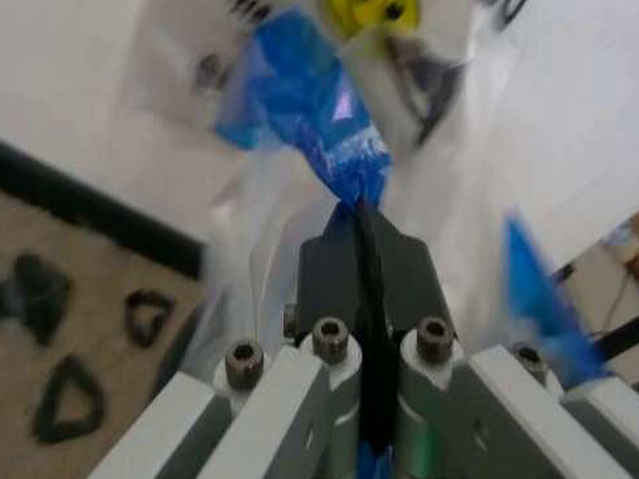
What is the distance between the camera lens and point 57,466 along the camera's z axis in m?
0.390

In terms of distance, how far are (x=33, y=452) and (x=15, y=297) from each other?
117 millimetres

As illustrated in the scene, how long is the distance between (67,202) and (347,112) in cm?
43.5

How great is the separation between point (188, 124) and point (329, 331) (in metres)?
0.364

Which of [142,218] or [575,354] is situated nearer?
[575,354]

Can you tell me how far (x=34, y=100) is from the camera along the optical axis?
404mm

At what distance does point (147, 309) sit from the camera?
0.514 meters

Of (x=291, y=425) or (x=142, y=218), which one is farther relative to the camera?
(x=142, y=218)

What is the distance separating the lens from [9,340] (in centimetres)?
40.4

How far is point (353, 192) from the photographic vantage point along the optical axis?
0.458 ft

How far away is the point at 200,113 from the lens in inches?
16.23

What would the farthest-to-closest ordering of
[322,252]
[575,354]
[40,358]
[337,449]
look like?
[40,358] > [575,354] > [322,252] > [337,449]

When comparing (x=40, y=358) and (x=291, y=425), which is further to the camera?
(x=40, y=358)

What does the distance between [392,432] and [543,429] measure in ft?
0.135

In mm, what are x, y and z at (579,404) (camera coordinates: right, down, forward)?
(45, 21, 73)

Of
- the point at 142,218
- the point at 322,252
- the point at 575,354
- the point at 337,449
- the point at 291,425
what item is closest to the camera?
the point at 291,425

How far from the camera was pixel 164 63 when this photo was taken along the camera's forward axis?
0.360m

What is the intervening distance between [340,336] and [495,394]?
0.032 meters

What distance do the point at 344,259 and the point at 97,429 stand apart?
1.341 ft

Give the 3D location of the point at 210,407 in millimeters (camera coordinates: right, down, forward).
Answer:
(-19, 23, 77)

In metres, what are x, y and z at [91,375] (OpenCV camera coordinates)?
(-0.237, 0.106, 0.441)

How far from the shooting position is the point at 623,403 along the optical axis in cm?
7.1

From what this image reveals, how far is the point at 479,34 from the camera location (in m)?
0.348
